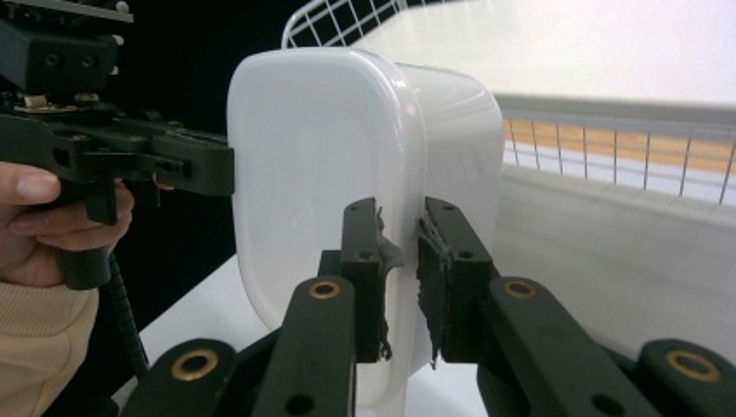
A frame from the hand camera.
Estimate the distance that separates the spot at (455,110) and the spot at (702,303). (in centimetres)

It's about 26.0 centimetres.

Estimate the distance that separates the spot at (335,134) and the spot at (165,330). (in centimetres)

It's about 46.3 centimetres.

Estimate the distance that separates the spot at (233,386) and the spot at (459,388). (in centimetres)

It's about 28.1 centimetres.

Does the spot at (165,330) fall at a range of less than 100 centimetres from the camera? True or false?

true

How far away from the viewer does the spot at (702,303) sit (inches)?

That's 10.3 inches.

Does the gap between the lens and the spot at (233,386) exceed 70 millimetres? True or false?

false

